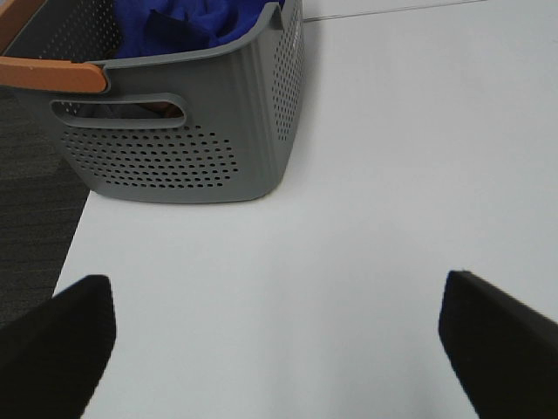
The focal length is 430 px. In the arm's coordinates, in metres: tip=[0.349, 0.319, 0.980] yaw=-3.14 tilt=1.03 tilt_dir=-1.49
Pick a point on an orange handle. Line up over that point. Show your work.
Orange handle: at (52, 75)
Spot straight below the gripper: below the image
Offset right in the image ≈ -0.182 m
Offset up in the image ≈ 0.224 m
Image right, in the arm's axes = (cos(yaw), sin(yaw)) = (cos(-3.14), sin(-3.14)) = (-1.000, -0.002)
Image up, in the arm's axes = (-sin(yaw), cos(yaw)) = (0.002, -1.000)
Move = offset right × image right + offset up × image up = -0.182 × (-1.000, -0.002) + 0.224 × (0.002, -1.000) = (0.182, -0.224) m
New position = tip + move = (0.349, 0.319) + (0.182, -0.224) = (0.531, 0.095) m
Distance to move = √(0.182² + (-0.224)²) = 0.289 m
Already lined up (within 0.02 m)? 0.289 ≥ 0.02, so no
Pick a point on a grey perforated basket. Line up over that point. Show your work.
Grey perforated basket: at (174, 148)
Spot straight below the gripper: below the image
Offset right in the image ≈ -0.115 m
Offset up in the image ≈ 0.227 m
Image right, in the arm's axes = (cos(yaw), sin(yaw)) = (cos(-3.14), sin(-3.14)) = (-1.000, -0.002)
Image up, in the arm's axes = (-sin(yaw), cos(yaw)) = (0.002, -1.000)
Move = offset right × image right + offset up × image up = -0.115 × (-1.000, -0.002) + 0.227 × (0.002, -1.000) = (0.115, -0.227) m
New position = tip + move = (0.349, 0.319) + (0.115, -0.227) = (0.464, 0.092) m
Distance to move = √(0.115² + (-0.227)²) = 0.254 m
Already lined up (within 0.02 m)? 0.254 ≥ 0.02, so no
